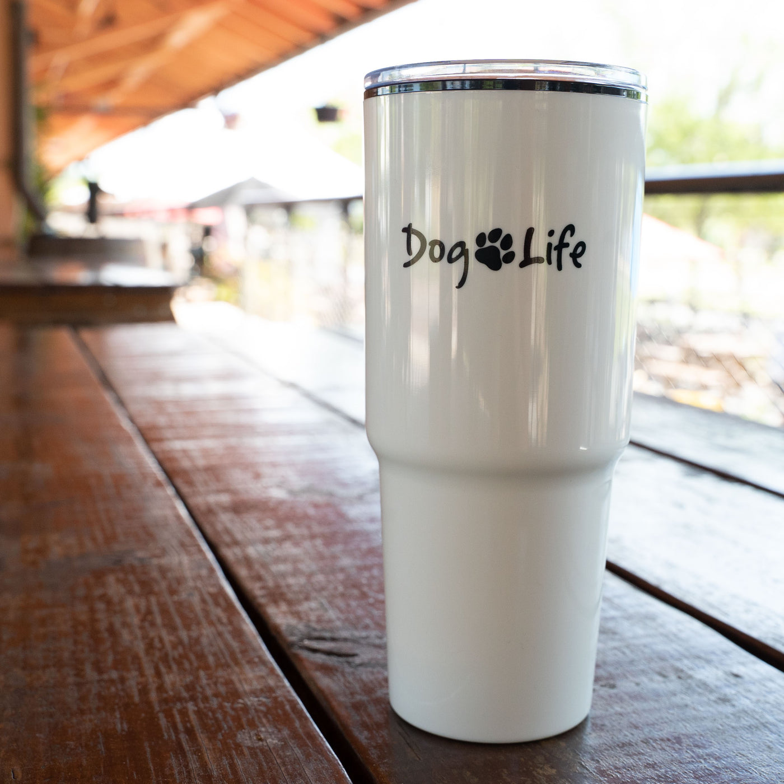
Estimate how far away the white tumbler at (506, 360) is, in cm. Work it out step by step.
Edge pixels: (502, 59), (502, 741)
True span ≈ 21.4 cm
Span in pixels = 741 - 59 = 682 px
Focal length ≈ 910 px
Depth = focal length * true span / span in pixels = 910 * 21.4 / 682 = 28.6 cm
